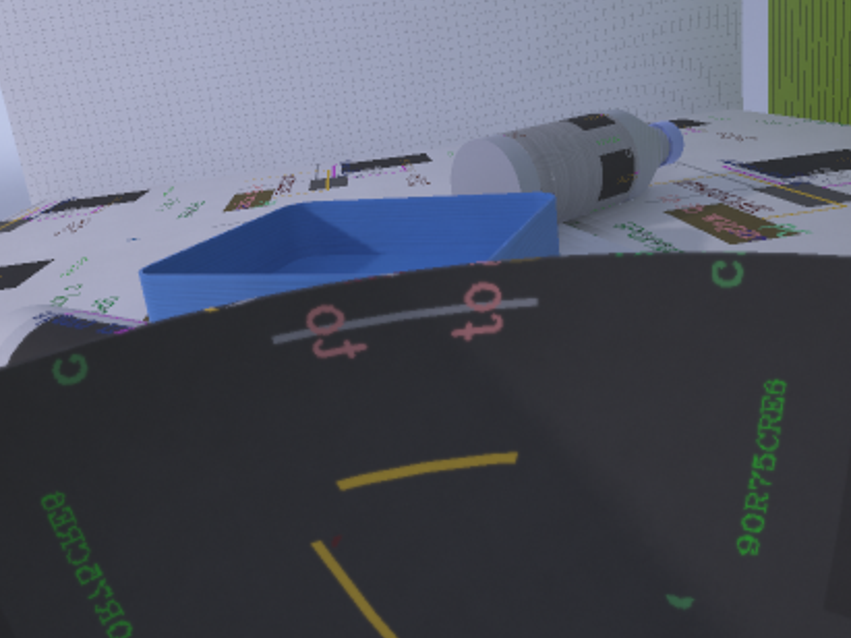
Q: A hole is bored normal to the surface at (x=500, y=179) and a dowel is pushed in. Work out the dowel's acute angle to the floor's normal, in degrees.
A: 90
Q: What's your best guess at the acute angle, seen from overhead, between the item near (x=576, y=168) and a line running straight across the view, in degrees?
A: 37
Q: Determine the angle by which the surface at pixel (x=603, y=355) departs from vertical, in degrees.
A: 13
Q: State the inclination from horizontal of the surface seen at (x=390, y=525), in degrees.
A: 50
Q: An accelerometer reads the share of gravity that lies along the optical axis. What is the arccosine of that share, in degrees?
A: 70
